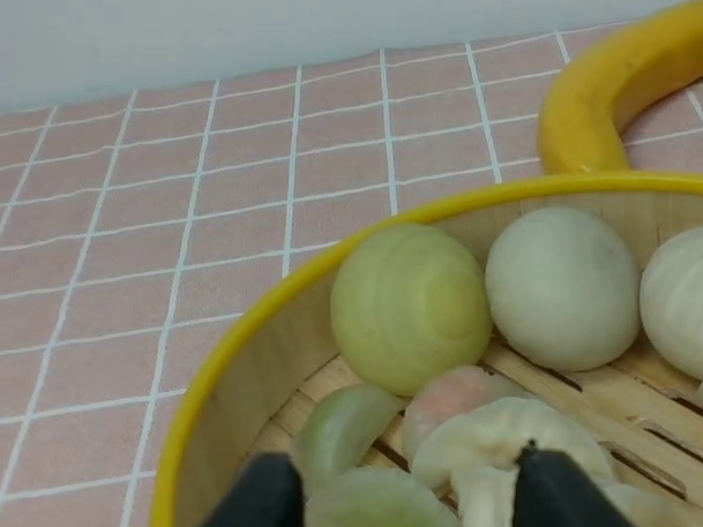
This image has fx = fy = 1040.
Assess if point <513, 456> is at a larger distance from the camera than point <70, 31>.
(A) Yes
(B) No

(B) No

Length of the straight line joining point <652, 240> and point <344, 409>?
(A) 21cm
(B) 12cm
(C) 7cm
(D) 37cm

(B) 12cm

Tell me if point <222, 476> is beyond 10cm from the camera.
(A) Yes
(B) No

(A) Yes

Give me the depth of point <480, 138>.
(A) 30cm
(B) 46cm

(B) 46cm

How distant is point <70, 31> from point <513, 456>?
(A) 37cm
(B) 18cm

(A) 37cm

Say the depth of point <652, 240>.
(A) 189cm
(B) 61cm
(C) 107cm
(D) 34cm

(D) 34cm

